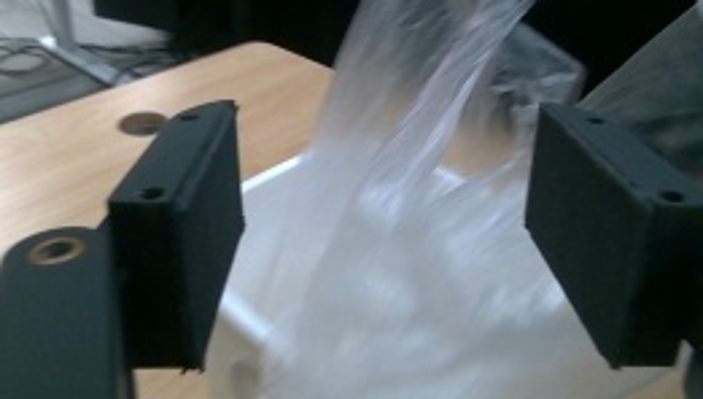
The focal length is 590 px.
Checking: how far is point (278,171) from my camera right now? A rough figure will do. 249mm or so.
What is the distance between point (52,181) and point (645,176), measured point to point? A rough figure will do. 493mm or so.
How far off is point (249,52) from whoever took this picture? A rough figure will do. Its depth is about 735mm.
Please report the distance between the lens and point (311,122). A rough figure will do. Point (311,122) sits about 610mm away.
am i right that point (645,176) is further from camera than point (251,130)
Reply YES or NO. NO
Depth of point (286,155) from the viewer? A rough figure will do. About 553mm from the camera.
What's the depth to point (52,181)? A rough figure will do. About 481mm from the camera.
